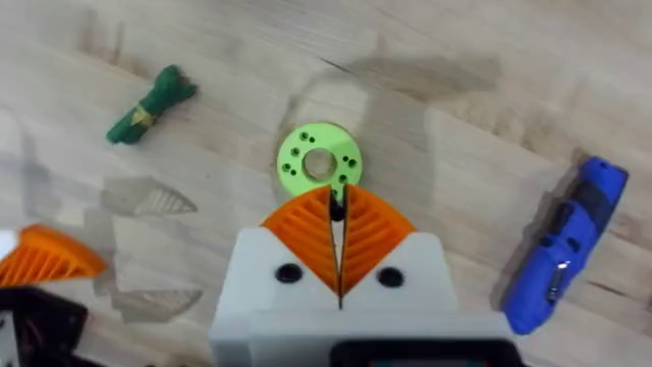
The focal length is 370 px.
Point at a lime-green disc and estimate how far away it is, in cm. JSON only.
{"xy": [318, 164], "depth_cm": 40.6}
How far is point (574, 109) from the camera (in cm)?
39.5
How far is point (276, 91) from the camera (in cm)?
39.2
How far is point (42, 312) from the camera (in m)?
0.425
